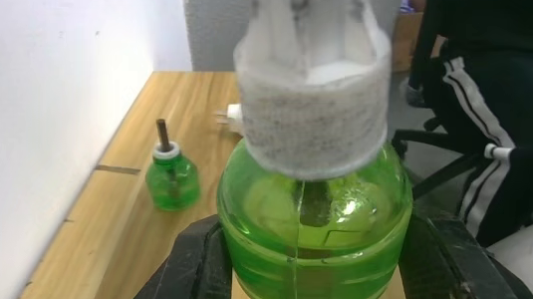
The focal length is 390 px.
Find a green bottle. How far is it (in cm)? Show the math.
Pixel: (315, 247)
Endpoints: (223, 229), (403, 236)
Apparent size = √((403 - 223)² + (236 - 229)²) = 180 px
Actual size ≈ 3.7 cm
Distance from the camera = focal length · actual size / apparent size = 390 · 3.7 / 180 = 8.0 cm
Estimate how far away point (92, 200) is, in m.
0.36
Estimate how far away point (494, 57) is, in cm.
91.3
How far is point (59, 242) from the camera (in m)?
0.32
